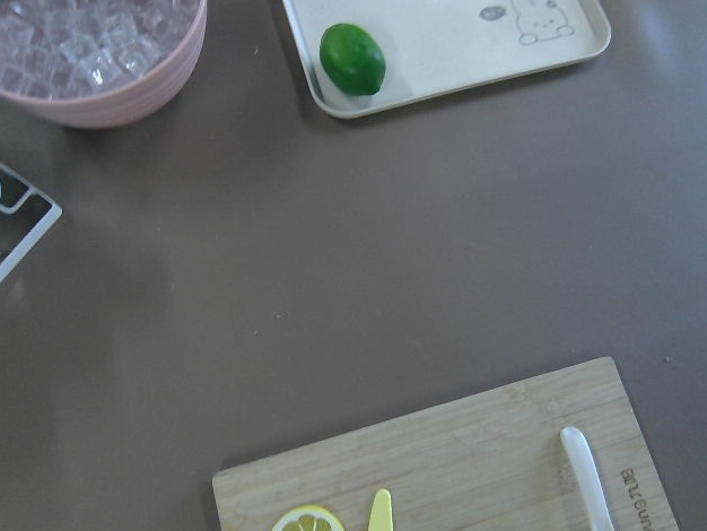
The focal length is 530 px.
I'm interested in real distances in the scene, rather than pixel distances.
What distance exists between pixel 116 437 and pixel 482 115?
422 millimetres

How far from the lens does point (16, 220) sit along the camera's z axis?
0.43 metres

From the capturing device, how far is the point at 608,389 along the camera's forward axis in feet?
1.39

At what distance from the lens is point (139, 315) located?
42.8 centimetres

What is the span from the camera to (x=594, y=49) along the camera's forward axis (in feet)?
1.73

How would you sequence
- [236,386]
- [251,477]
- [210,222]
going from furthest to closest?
[210,222], [236,386], [251,477]

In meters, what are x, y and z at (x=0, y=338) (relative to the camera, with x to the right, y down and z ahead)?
(-0.281, 0.058, 0.415)

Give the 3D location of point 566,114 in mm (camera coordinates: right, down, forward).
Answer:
(205, -145, 508)

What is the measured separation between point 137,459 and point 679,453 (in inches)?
16.97

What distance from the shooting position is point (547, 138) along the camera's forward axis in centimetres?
50.0

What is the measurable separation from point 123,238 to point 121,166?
68 millimetres

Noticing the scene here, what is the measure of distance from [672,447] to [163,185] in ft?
1.58

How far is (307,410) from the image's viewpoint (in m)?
0.42

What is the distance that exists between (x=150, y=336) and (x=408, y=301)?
213 mm

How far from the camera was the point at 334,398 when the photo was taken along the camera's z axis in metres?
0.42

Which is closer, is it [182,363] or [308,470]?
[308,470]

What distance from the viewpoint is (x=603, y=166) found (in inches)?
19.51

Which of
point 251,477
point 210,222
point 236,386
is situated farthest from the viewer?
point 210,222

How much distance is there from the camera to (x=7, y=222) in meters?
0.43

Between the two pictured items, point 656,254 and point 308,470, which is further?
point 656,254

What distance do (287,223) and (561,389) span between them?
26.5 cm

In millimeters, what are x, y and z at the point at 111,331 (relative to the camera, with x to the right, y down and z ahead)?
(-195, 53, 423)
